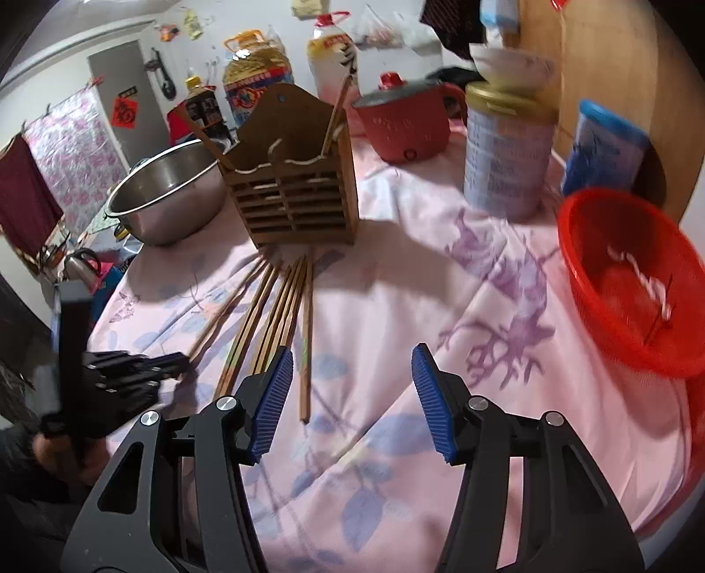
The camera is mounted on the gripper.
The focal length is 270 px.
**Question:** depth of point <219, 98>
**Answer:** About 211.6 cm from the camera.

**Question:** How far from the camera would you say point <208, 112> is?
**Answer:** 43.8 cm, roughly.

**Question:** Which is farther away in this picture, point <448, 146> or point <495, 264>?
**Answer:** Point <448, 146> is further.

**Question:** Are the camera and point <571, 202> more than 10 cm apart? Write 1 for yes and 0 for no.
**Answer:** 1

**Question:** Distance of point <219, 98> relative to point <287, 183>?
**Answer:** Around 291.8 cm, point to point.

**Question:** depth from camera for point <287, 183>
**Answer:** 27.7 cm, roughly.

